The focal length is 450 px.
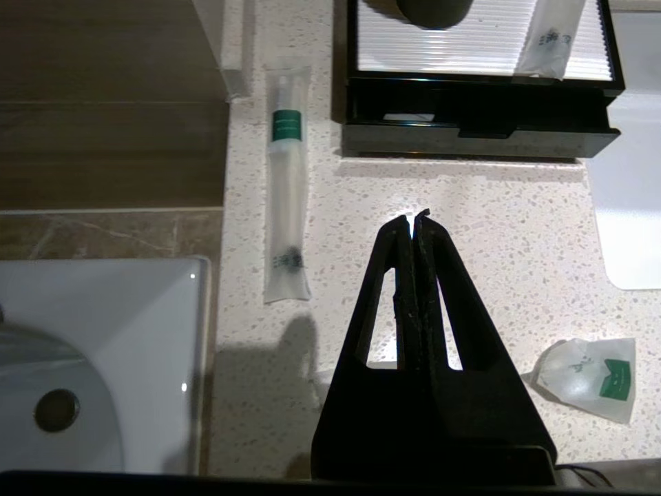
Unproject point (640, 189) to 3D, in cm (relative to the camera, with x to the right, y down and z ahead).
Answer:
(38.7, -7.4, 51.9)

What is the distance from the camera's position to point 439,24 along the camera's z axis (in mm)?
335

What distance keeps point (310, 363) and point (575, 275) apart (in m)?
0.226

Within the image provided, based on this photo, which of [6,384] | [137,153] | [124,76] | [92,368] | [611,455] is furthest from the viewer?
[6,384]

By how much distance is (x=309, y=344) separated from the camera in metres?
0.340

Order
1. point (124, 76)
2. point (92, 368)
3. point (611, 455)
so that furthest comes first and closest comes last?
1. point (92, 368)
2. point (124, 76)
3. point (611, 455)

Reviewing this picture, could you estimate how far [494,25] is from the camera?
0.337 meters

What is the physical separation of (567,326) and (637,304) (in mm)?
65

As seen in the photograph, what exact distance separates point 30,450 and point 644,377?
3.534 feet

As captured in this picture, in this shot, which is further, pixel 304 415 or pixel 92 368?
pixel 92 368

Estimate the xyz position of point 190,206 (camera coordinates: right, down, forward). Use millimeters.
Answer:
(-195, -59, 648)

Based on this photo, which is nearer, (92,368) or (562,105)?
(562,105)

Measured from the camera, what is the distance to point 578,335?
335 mm

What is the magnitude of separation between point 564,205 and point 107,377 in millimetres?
545

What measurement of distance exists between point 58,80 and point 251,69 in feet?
0.497

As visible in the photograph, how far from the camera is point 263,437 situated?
322 mm

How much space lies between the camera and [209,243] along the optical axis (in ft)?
2.099

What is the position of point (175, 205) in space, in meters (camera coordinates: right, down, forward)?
(-0.216, -0.060, 0.647)

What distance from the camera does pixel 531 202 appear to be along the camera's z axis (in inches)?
14.51

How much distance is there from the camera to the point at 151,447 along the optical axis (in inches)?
21.00

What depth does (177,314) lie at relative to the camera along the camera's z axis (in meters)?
0.580

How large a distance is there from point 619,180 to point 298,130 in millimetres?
411

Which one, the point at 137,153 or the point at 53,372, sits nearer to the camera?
the point at 137,153
